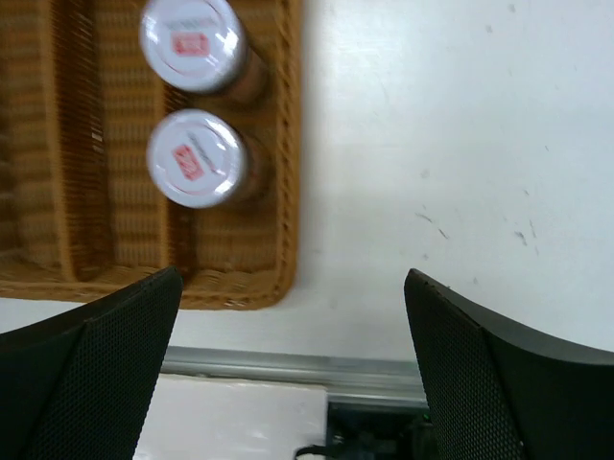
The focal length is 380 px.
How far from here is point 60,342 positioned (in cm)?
7.9

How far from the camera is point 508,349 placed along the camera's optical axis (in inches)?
2.88

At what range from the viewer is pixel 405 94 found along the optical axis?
1.034 feet

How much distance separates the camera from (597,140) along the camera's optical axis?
12.13 inches

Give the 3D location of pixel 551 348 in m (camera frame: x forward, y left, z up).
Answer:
(0.073, -0.048, -0.022)

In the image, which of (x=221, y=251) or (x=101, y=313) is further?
(x=221, y=251)

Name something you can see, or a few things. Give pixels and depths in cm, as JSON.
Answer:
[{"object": "metal rail", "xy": [287, 370], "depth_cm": 37.8}]

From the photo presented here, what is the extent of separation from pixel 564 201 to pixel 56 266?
18.64 inches

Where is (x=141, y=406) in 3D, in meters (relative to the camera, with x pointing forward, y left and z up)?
(0.116, 0.052, -0.054)

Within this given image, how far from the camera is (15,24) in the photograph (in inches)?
12.80

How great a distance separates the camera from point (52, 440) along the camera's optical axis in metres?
0.08

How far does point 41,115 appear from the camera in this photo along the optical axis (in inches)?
13.35

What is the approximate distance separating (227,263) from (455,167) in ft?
0.72

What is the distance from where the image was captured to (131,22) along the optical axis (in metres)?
0.32

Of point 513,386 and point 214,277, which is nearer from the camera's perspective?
point 513,386

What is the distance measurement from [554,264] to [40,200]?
478mm

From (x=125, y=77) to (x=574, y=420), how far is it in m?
0.37
